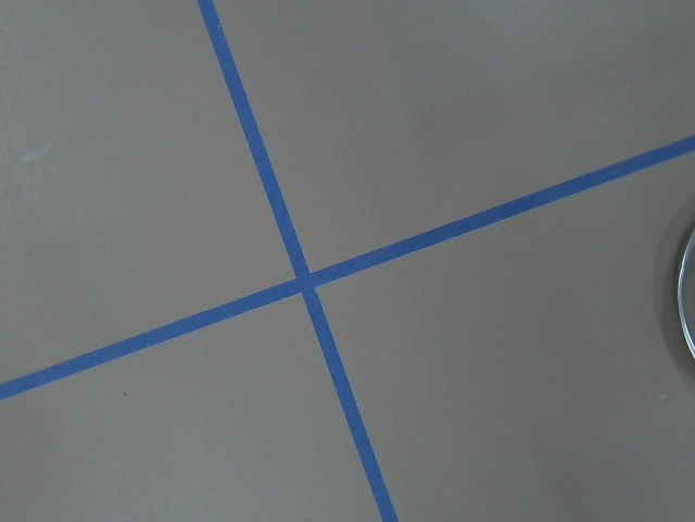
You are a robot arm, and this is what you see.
**Check whether the distance from the camera to the spot at pixel column 672, row 135 is below 46 cm.**
Yes.

**What's the spatial distance between the spot at pixel column 123, row 213 and the spot at pixel column 456, row 133? Use a full sentence.**
Going straight from the spot at pixel column 123, row 213 to the spot at pixel column 456, row 133 covers 23.4 cm.

**Give me the depth of the spot at pixel column 546, row 272. Use a full sentence.**
From the lens, the spot at pixel column 546, row 272 is about 35.0 cm away.

**From the camera, how far is the spot at pixel column 123, row 213? Use a full sentence.**
From the viewpoint of this photo, the spot at pixel column 123, row 213 is 34.1 cm away.

